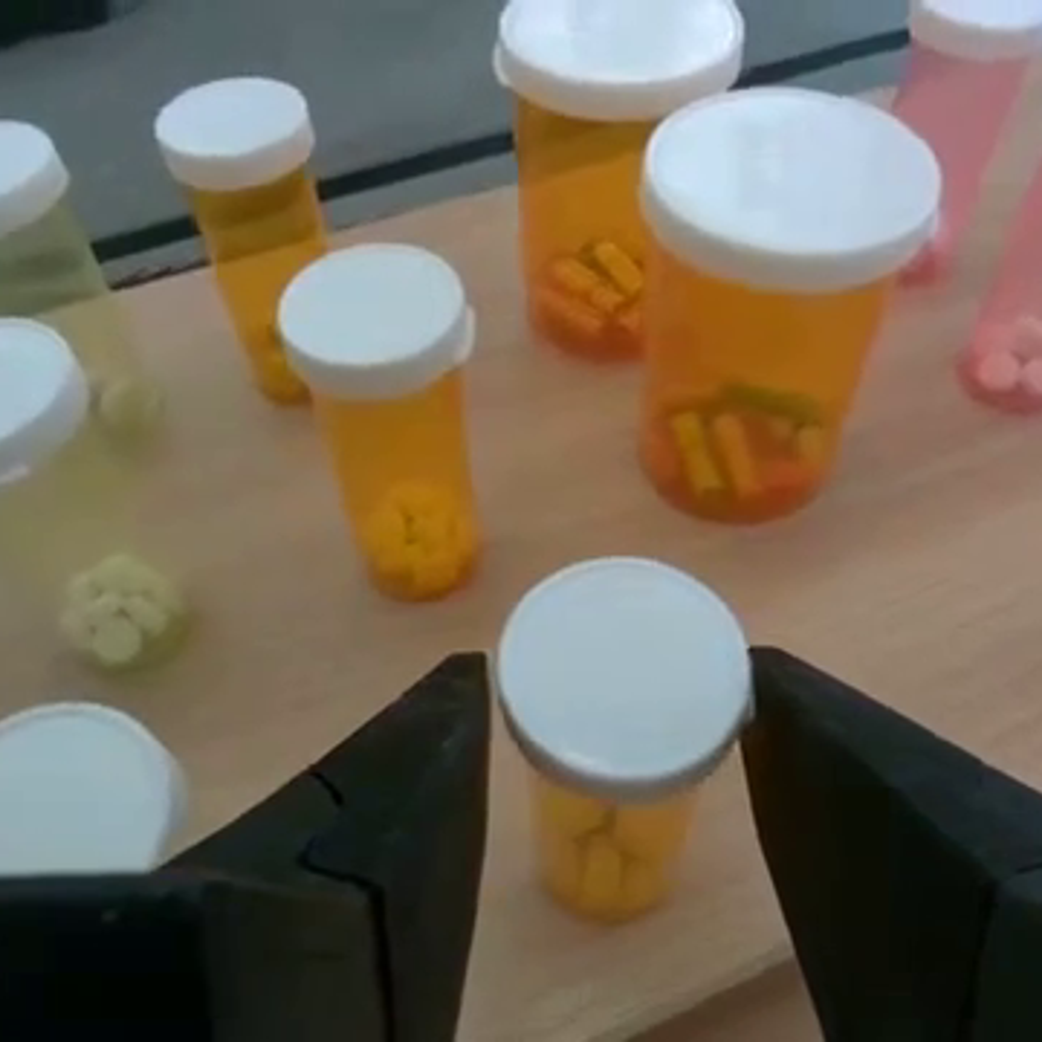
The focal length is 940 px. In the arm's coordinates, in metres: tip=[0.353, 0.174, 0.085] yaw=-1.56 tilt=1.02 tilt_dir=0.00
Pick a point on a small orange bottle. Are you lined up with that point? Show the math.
Small orange bottle: at (623, 722)
Going straight down, the gripper lands at: (614, 693)
Gap right in the image: about 0.000 m
Gap up in the image: about -0.009 m
Image right, in the arm's axes = (cos(yaw), sin(yaw)) = (cos(-1.56), sin(-1.56)) = (0.011, -1.000)
Image up, in the arm's axes = (-sin(yaw), cos(yaw)) = (1.000, 0.011)
Move = gap right * image right + gap up * image up = 0.000 * (0.011, -1.000) + (-0.009) * (1.000, 0.011) = (-0.009, 0.000) m
Goal = tip + move = (0.353, 0.174) + (-0.009, 0.000) = (0.344, 0.174) m
Distance to move = sqrt((-0.009)^2 + 0.000^2) = 0.009 m
Lined up (within 0.02 m)? 0.009 < 0.02, so yes
